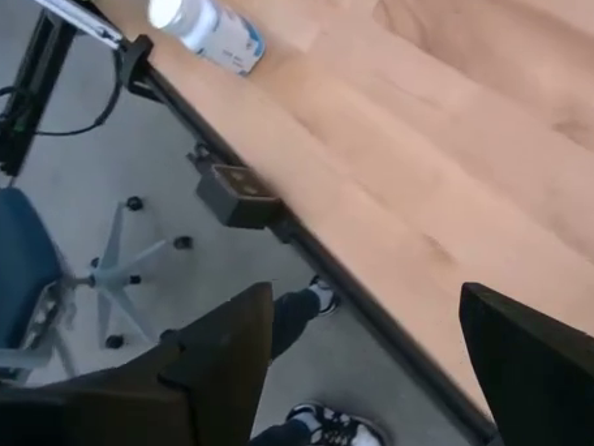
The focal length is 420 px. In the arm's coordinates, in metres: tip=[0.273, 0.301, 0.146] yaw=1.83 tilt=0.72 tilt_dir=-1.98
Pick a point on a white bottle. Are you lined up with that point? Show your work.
White bottle: at (211, 29)
Spot straight below the gripper: (511, 272)
Error right in the picture ≈ -0.200 m
Error up in the picture ≈ 0.180 m
Picture right, in the arm's axes = (cos(yaw), sin(yaw)) = (cos(1.83), sin(1.83)) = (-0.256, 0.967)
Picture up, in the arm's axes = (-sin(yaw), cos(yaw)) = (-0.967, -0.256)
Move = error right · picture right + error up · picture up = -0.200 · (-0.256, 0.967) + 0.180 · (-0.967, -0.256) = (-0.123, -0.239) m
New position = tip + move = (0.273, 0.301) + (-0.123, -0.239) = (0.150, 0.062) m
Distance to move = √((-0.123)² + (-0.239)²) = 0.269 m
Lined up (within 0.02 m)? 0.269 ≥ 0.02, so no
